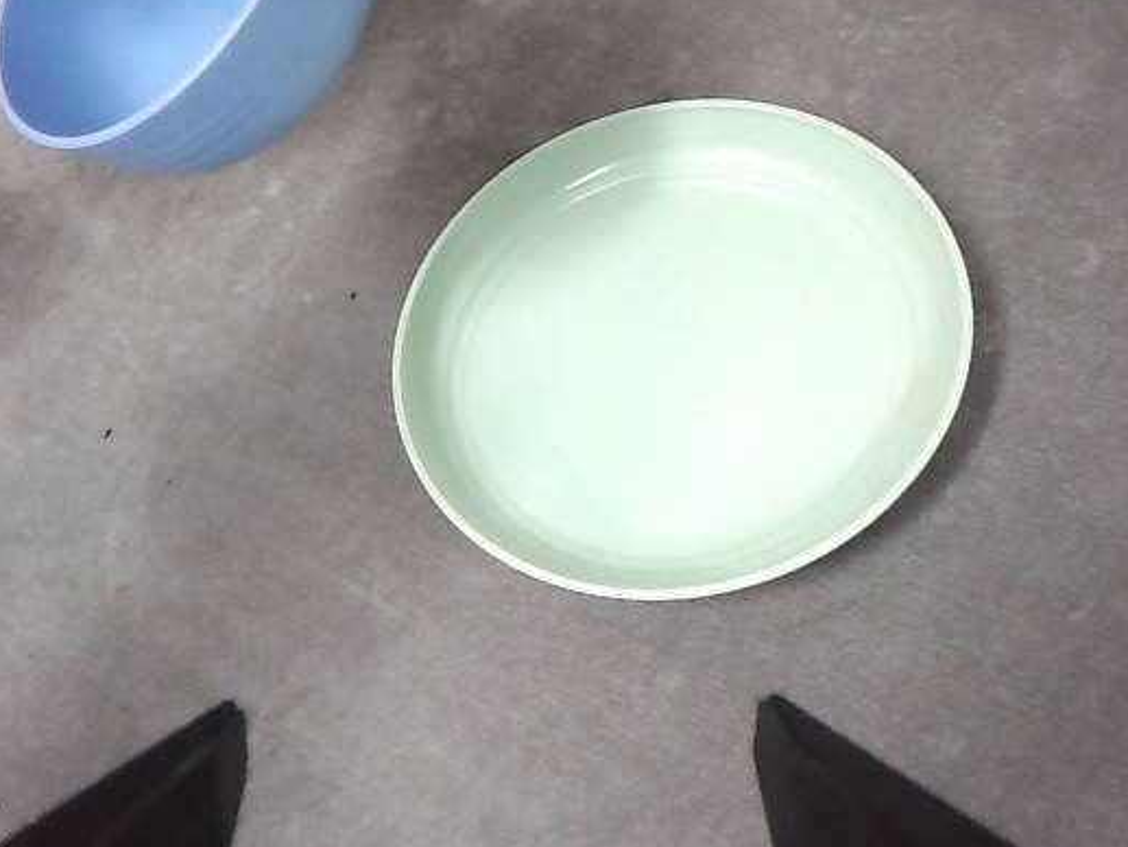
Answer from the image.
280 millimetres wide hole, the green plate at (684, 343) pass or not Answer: yes
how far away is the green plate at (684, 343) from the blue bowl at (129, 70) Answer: 226 millimetres
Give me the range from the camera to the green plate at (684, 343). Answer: 368 millimetres
